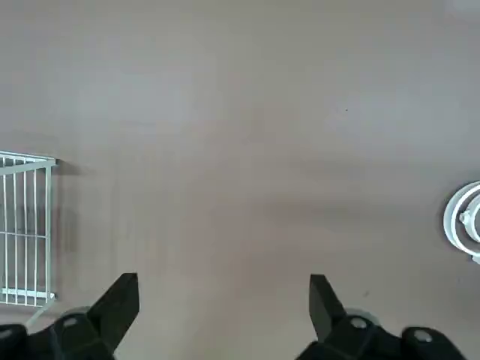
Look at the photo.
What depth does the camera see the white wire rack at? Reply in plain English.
The depth is 574 millimetres.

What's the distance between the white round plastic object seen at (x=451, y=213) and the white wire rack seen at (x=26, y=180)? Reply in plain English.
roughly 857 millimetres

